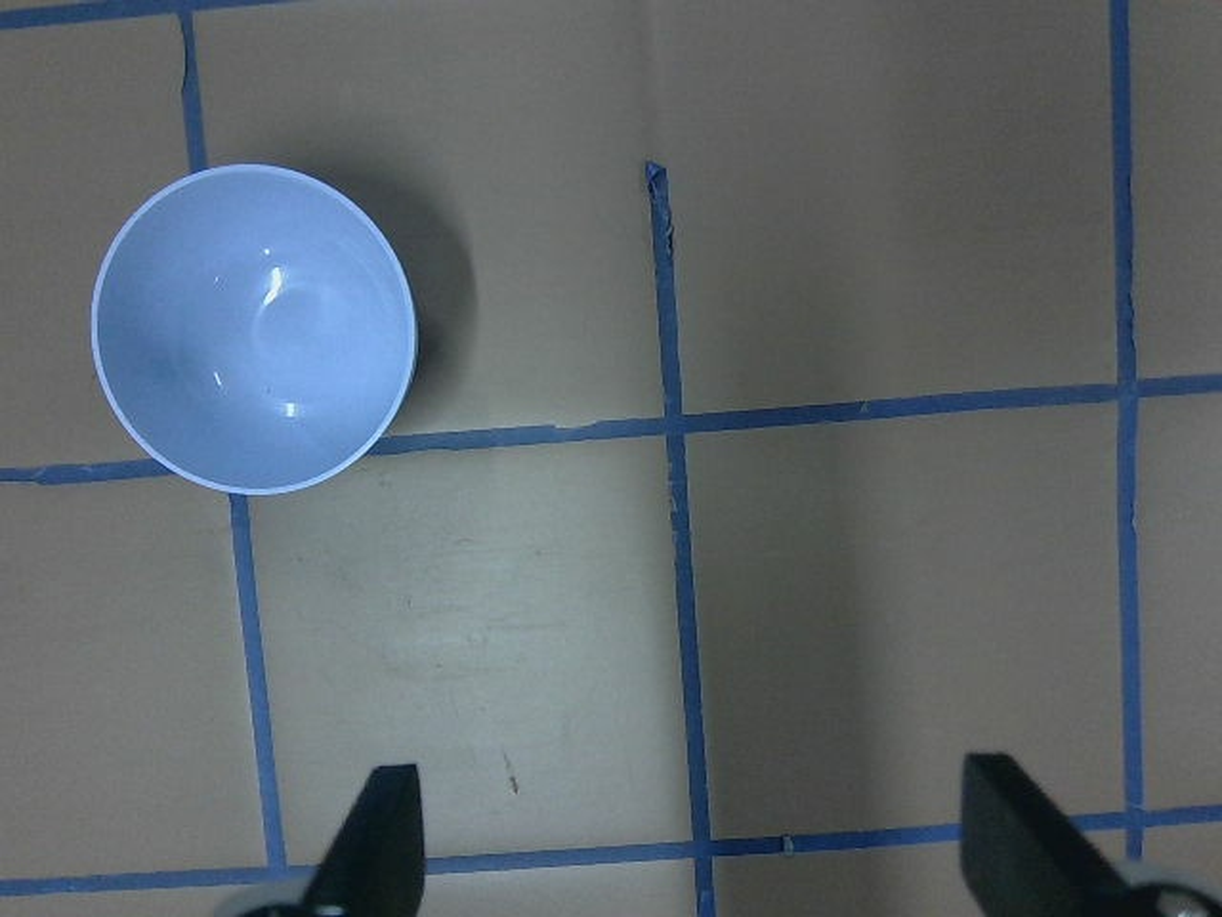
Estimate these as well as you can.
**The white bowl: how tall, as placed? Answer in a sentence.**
I'd say 6.7 cm.

